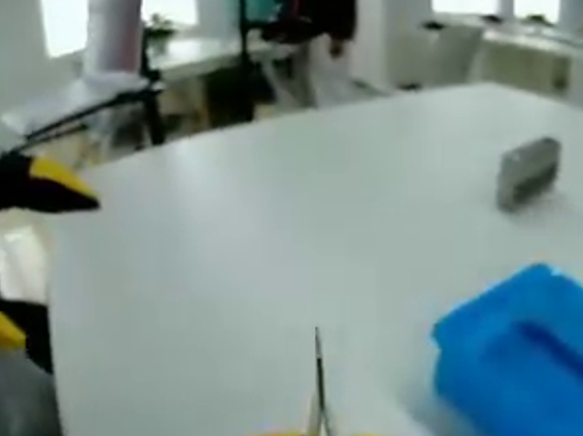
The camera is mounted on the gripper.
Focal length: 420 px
How far is point x=445, y=187 from where the picture was taken, in cm? Tell me briefly.
=> Depth: 51.8 cm.
Determine whether point x=582, y=211 is positioned at a distance of less than 20 cm from the camera. Write 1 for yes and 0 for no.
=> 0
Report the point-to-point distance between point x=58, y=58 and point x=155, y=38. Answer in cm. Tell me briefly.
=> I'd say 143.3 cm.
Which one is closer up, point x=155, y=38 or point x=58, y=58? Tell me briefly.
=> Point x=155, y=38 is closer.
For the log: distance between point x=445, y=187 and point x=102, y=139, in cm? Tell me briefly.
=> ~194.0 cm
Compute the depth of point x=90, y=260 in camera coordinates. Answer in cm. Tell me briefly.
=> Close to 43.4 cm.
Camera distance of point x=102, y=139, in cm? Tell me briefly.
=> I'd say 200.5 cm.
Point x=90, y=260 from point x=582, y=211, distance, in cm? Tell me briefly.
=> I get 59.8 cm.
